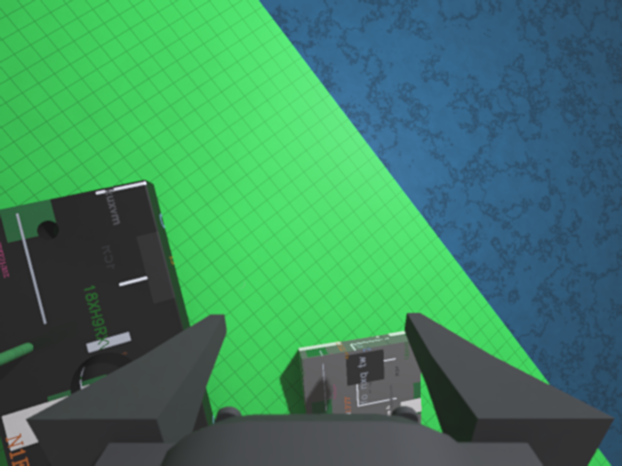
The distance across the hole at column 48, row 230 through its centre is 0.9 centimeters.
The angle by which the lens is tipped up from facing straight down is 9°.
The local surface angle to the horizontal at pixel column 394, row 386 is 11°.
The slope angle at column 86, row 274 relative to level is 0°.
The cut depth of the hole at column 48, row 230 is 0.9 centimeters.
